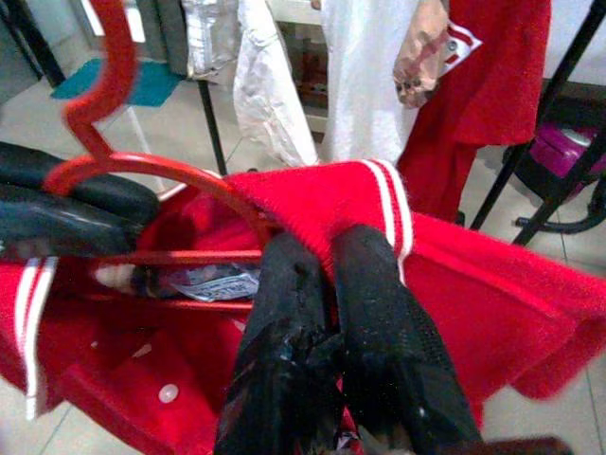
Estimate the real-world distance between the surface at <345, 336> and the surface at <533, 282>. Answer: 9.3 centimeters.
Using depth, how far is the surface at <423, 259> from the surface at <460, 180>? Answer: 66.5 centimeters.
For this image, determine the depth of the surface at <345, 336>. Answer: 6.3 centimeters.
